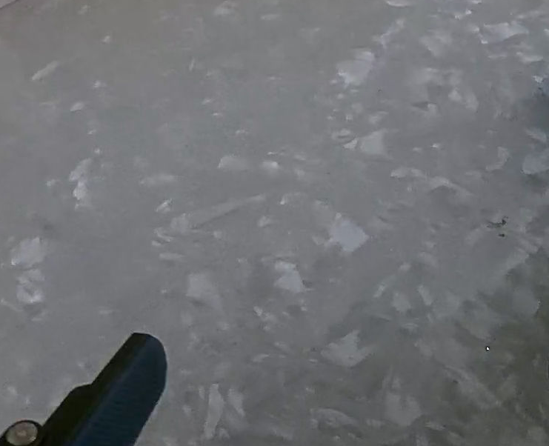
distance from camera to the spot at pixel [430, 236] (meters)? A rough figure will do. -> 0.17 m
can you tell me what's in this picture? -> a mottled grey surface with lighter flecks fills the view, with a dark gripper finger poking in at the bottom left.
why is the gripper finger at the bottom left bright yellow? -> it isn't, it's dark blue-black
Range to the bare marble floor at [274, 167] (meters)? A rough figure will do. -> 0.19 m
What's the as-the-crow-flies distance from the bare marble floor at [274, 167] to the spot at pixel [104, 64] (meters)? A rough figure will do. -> 0.12 m
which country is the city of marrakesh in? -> morocco
